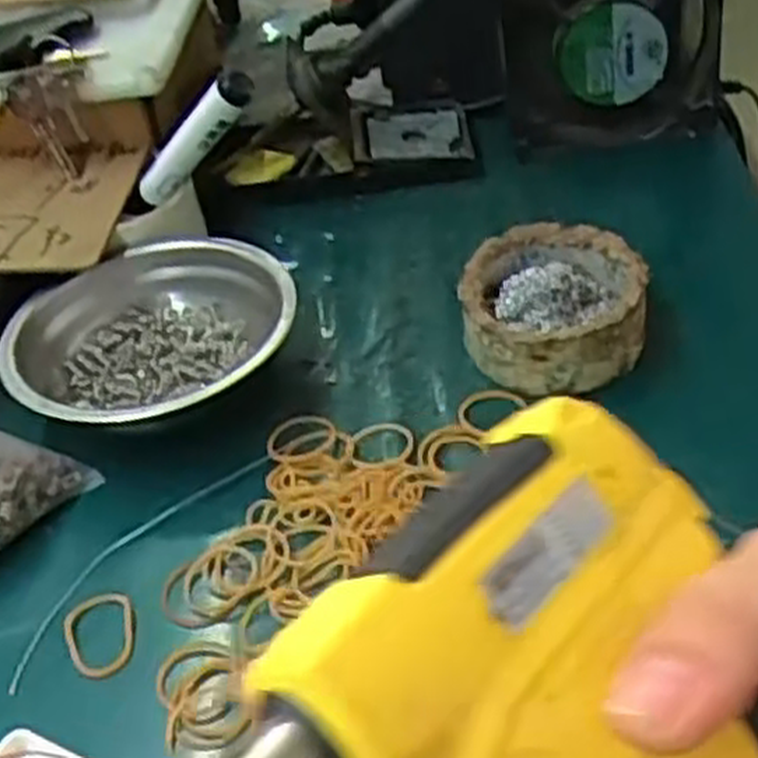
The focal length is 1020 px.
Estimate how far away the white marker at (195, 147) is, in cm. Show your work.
Edge pixels: (246, 74), (145, 204)
True span across the view ≈ 8.3 cm
Span in pixels = √((246 − 145)² + (204 − 74)²) = 165 px
Distance = focal length × true span ÷ span in pixels = 1020 × 8.3 ÷ 165 = 51.3 cm
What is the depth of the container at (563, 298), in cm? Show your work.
Edge pixels: (458, 298), (647, 298)
True span across the view ≈ 8.7 cm
Span in pixels = 647 − 458 = 189 px
Distance = focal length × true span ÷ span in pixels = 1020 × 8.7 ÷ 189 = 47.0 cm
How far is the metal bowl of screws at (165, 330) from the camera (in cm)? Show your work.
Edge pixels: (12, 399), (285, 266)
True span across the view ≈ 14.0 cm
Span in pixels = √((285 − 12)² + (399 − 266)²) = 304 px
Distance = focal length × true span ÷ span in pixels = 1020 × 14.0 ÷ 304 = 47.0 cm
